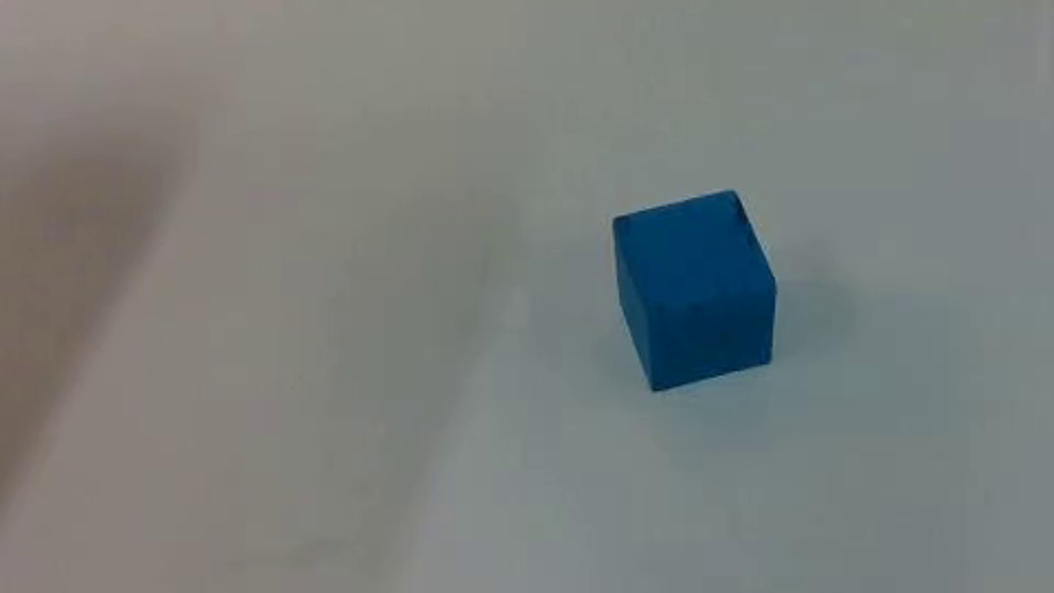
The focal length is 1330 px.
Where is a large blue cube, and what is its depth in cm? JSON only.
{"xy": [697, 288], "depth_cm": 48.0}
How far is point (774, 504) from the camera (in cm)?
48.5
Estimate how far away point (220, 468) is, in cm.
49.7
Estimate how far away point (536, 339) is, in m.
0.531
